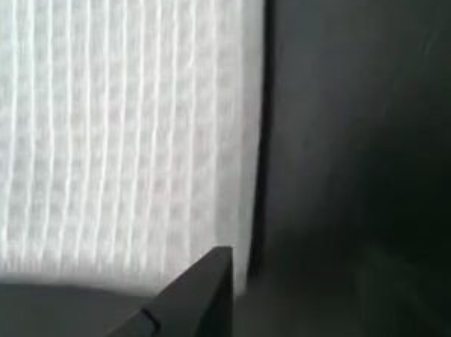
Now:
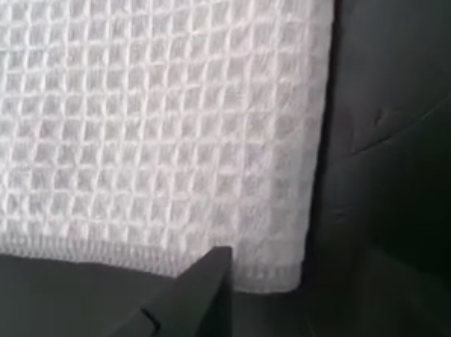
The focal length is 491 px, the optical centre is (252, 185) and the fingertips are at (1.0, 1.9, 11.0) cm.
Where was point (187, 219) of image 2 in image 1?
[146, 242]
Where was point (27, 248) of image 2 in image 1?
[7, 272]
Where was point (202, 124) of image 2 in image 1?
[159, 154]
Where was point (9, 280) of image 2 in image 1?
out of view
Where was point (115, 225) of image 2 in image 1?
[84, 249]
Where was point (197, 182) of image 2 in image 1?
[153, 209]
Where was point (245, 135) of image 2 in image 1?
[196, 164]
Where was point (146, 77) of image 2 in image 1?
[105, 117]
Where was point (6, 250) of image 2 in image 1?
out of view
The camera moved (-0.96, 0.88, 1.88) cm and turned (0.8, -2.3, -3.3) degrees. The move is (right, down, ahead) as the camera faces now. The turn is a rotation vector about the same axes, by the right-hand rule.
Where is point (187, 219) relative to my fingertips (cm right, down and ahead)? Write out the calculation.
Match in image 1: (146, 242)
Lens distortion: small
Corrected for the turn = (146, 242) rotated by (-0.8, 2.3, 3.3) degrees = (163, 243)
Shift in x = 163 - 187 = -24 px
Pixels from centre = 163 - 252 = -89 px
Depth = (focal length × move right - pixels from centre × move ahead) / shift = (491 × (-0.96) - (-89) × 1.88) / (-24) = (-471.36 - (-167.32)) / (-24) = -304.04 / (-24) = 12.7 cm
Right of the camera = (x - centre x) × depth / focal length = (187 - 252) × 12.7 / 491 = -1.7 cm
Down from the camera = (y - centre y) × depth / focal length = (219 - 185) × 12.7 / 491 = 0.9 cm
Offset = (right, down, depth) - fingertips = (-1.7, 0.9, 12.7) - (1.0, 1.9, 11.0) = (-2.7, -1.0, 1.7) cm
Between the fingers? no
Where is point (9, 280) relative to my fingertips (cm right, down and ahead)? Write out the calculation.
Match in image 1: out of view, so can't triangulate
Depth by eye ≈ 15.8 cm
Right of the camera = (x - centre x) × depth / focal length = (9 - 252) × 15.8 / 491 = -7.8 cm
Down from the camera = (y - centre y) × depth / focal length = (280 - 185) × 15.8 / 491 = 3.1 cm
Offset = (right, down, depth) - fingertips = (-7.8, 3.1, 15.8) - (1.0, 1.9, 11.0) = (-8.8, 1.2, 4.8) cm
Between the fingers? no
